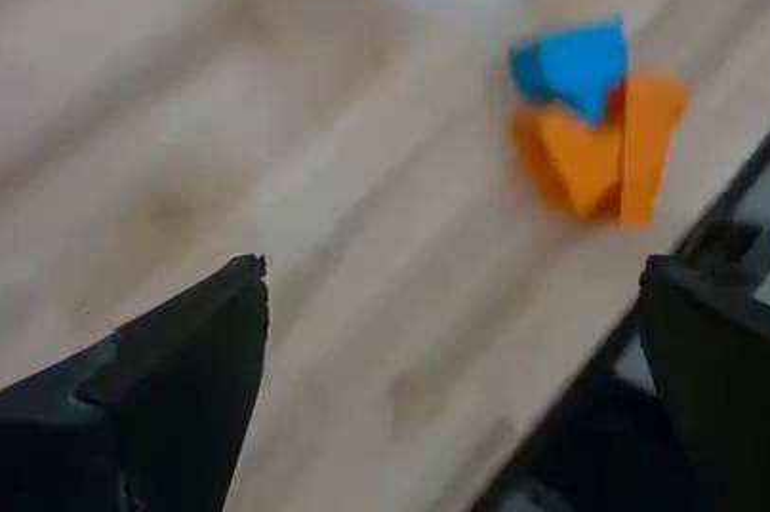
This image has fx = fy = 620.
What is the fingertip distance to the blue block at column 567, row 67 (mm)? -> around 274 mm
